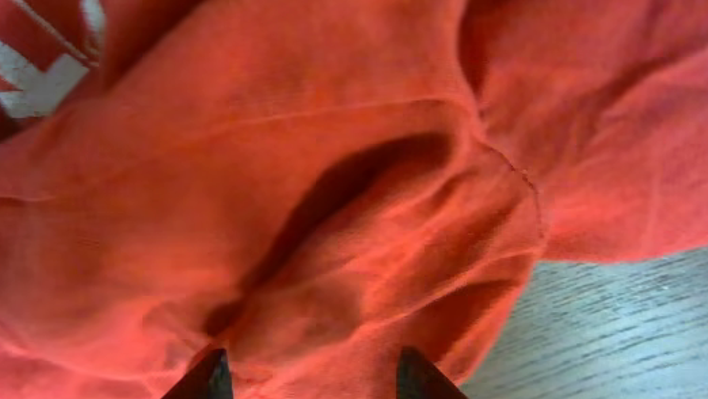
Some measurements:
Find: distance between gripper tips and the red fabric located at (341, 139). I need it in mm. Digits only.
61
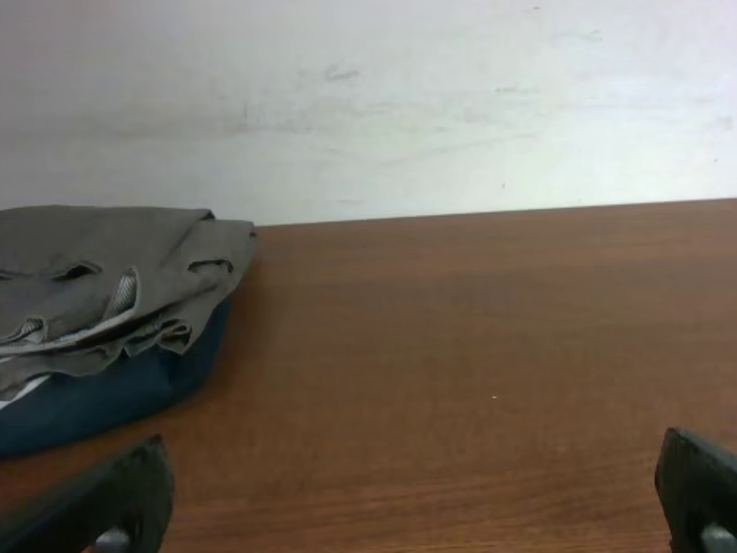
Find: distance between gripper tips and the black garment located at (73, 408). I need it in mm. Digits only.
294
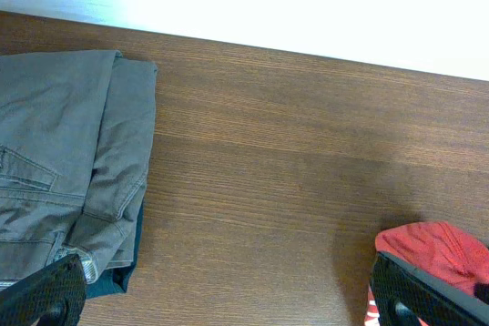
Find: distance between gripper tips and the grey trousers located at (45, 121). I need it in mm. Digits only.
286
